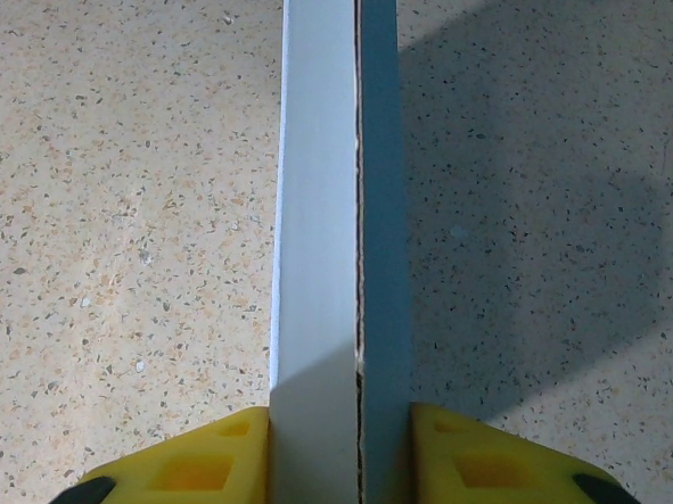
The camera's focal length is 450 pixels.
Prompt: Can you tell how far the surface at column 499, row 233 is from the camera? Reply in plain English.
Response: The range from the camera to the surface at column 499, row 233 is 24.7 cm.

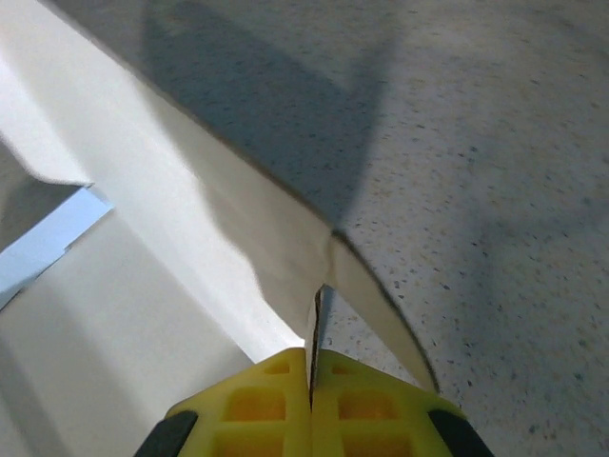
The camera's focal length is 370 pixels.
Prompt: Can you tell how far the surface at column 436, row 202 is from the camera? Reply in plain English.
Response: The range from the camera to the surface at column 436, row 202 is 23.7 cm.

